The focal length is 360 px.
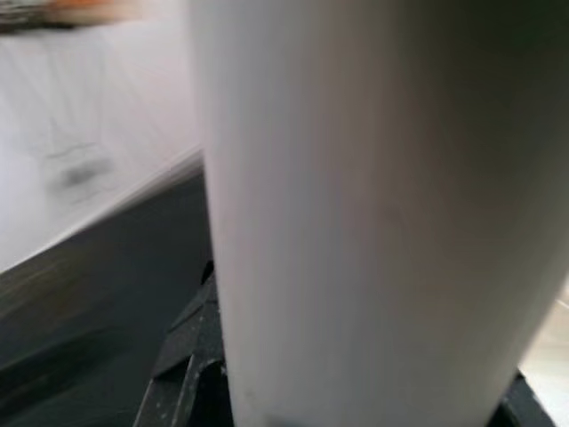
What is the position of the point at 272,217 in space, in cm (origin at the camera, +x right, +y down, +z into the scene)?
(-0.2, 0.1, 5.1)

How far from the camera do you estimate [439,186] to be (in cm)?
4.5

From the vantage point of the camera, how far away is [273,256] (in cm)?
5.3

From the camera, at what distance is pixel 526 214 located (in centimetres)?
4.7

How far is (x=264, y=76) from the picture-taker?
0.147 feet

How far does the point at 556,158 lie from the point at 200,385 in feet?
0.202

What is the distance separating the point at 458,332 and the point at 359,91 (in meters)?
0.038

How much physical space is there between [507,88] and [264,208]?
3.3cm

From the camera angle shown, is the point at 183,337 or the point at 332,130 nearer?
the point at 332,130

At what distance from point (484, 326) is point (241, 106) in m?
0.048

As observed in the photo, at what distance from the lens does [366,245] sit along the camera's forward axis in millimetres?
49

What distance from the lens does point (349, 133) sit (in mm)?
44

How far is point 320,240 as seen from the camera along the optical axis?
0.050 metres

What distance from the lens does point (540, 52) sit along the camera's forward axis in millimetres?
42

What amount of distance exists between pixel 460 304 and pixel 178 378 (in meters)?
0.047

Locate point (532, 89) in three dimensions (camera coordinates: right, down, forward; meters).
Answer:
(0.029, -0.014, 0.043)

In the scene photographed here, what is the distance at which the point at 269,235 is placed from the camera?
52mm

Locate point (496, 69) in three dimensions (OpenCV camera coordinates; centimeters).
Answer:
(2.4, -1.6, 4.2)
